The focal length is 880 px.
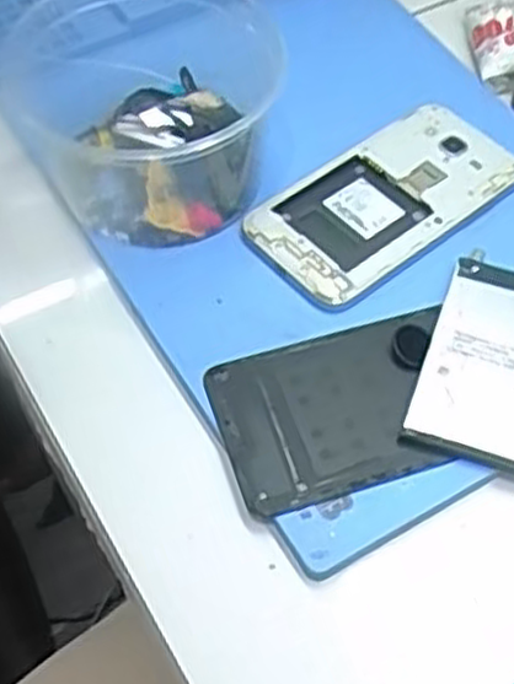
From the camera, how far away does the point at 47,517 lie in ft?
3.595

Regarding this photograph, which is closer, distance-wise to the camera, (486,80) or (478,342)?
(478,342)

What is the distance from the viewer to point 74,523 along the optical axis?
1.103 m

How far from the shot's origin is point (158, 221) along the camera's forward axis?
39.9cm

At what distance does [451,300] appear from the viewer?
0.373 metres

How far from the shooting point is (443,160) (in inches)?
16.58

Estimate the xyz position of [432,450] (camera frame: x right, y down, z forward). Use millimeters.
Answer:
(68, 42, 338)

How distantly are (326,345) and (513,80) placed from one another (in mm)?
195

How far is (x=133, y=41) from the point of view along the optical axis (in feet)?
1.582

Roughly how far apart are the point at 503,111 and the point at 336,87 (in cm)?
11.9

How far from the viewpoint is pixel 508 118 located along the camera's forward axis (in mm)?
469

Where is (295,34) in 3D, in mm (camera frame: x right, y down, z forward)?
(23, -176, 525)

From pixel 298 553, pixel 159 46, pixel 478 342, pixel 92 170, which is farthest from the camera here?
pixel 159 46

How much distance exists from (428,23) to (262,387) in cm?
27.1

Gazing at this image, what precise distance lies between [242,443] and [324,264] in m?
0.091

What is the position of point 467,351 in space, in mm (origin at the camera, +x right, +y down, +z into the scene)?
(86, 4, 357)

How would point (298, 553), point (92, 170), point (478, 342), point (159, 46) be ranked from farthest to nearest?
point (159, 46), point (92, 170), point (478, 342), point (298, 553)

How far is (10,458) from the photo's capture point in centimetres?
95.2

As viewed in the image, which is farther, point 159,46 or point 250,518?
point 159,46

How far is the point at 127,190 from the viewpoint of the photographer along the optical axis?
0.410 meters

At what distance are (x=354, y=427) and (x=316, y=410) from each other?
1.7 centimetres

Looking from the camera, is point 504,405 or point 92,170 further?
point 92,170

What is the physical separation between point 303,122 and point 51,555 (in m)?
0.741
